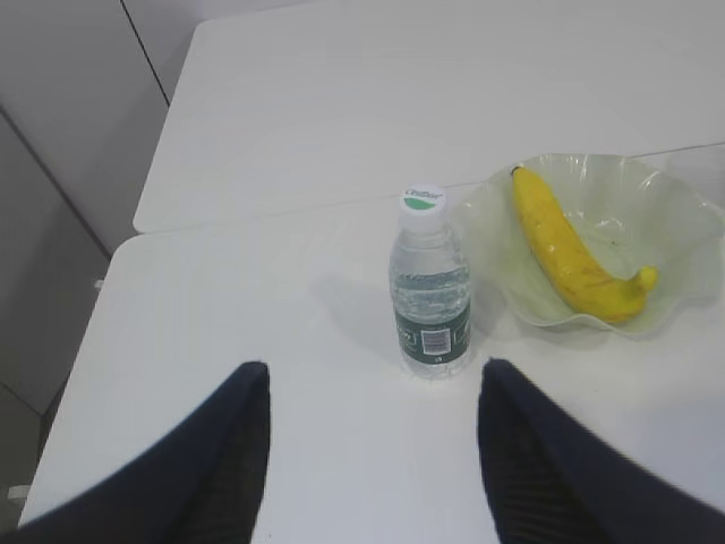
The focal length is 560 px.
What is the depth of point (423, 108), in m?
0.72
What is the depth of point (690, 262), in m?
0.46
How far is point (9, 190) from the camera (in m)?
1.17
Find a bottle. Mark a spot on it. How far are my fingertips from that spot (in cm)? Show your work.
Where the fingertips would meet: pixel (372, 399), depth ≈ 12.0 cm
Bottle: pixel (431, 289), depth ≈ 38.0 cm
Ahead = object depth - fingertip depth = 38.0 - 12.0 = 26.0 cm
Right of the fingertips ≈ 4.5 cm
Down from the fingertips ≈ -0.7 cm
Distance = √(ahead² + right² + down²) = √(26.0² + 4.5² + (-0.7)²) = 26.4 cm
